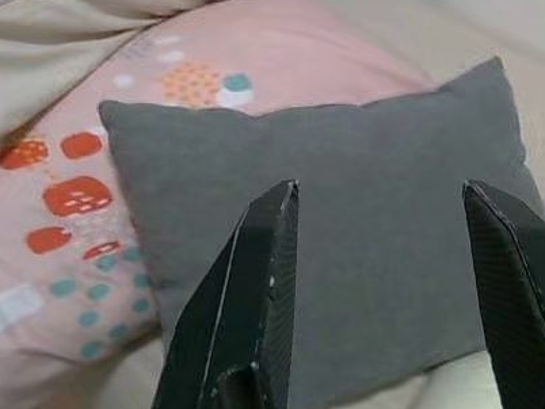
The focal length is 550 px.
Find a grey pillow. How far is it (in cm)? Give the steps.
Pixel: (387, 310)
Edge pixels: (307, 108), (380, 388)
Size in the image = √((380 - 307)² + (388 - 108)²) = 289 px
Real size ≈ 24.3 cm
Depth = focal length × real size / size in the image = 550 × 24.3 / 289 = 46.2 cm
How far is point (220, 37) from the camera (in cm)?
60.7
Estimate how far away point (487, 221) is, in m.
0.097
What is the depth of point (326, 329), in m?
0.421
